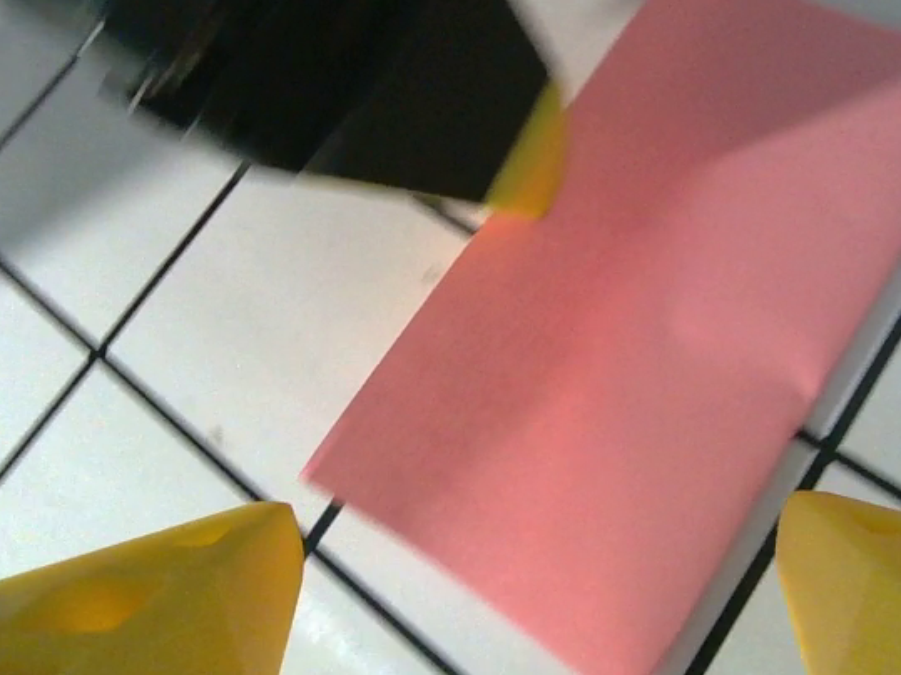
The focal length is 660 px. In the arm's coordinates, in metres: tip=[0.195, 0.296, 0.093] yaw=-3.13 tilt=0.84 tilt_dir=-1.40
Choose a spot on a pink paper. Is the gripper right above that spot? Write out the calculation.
Pink paper: at (570, 433)
Where the gripper would land: (591, 535)
Gap right in the image ≈ -0.004 m
Gap up in the image ≈ 0.026 m
Image right, in the arm's axes = (cos(yaw), sin(yaw)) = (cos(-3.13), sin(-3.13)) = (-1.000, -0.012)
Image up, in the arm's axes = (-sin(yaw), cos(yaw)) = (0.012, -1.000)
Move = gap right × image right + gap up × image up = -0.004 × (-1.000, -0.012) + 0.026 × (0.012, -1.000) = (0.004, -0.026) m
New position = tip + move = (0.195, 0.296) + (0.004, -0.026) = (0.199, 0.270) m
Distance to move = √(0.004² + (-0.026)²) = 0.026 m
Lined up (within 0.02 m)? 0.026 ≥ 0.02, so no
